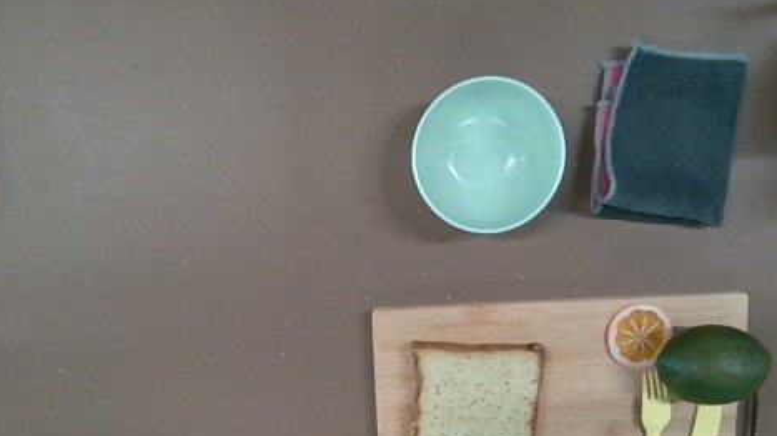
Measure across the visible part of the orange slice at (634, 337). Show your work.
Real span ~ 5.7 cm
Opposite edges: (619, 363), (653, 306)
Apparent span = sqrt((653 - 619)**2 + (363 - 306)**2) = 66 px
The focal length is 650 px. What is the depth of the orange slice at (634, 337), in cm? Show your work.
Depth = focal length * real span / apparent span = 650 * 5.7 / 66 = 56.1 cm
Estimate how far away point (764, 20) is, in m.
0.528
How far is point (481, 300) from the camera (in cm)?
57.7
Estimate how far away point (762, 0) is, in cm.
52.5
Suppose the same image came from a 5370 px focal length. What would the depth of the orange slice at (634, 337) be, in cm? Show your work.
Depth = focal length * real span / apparent span = 5370 * 5.7 / 66 = 463.8 cm
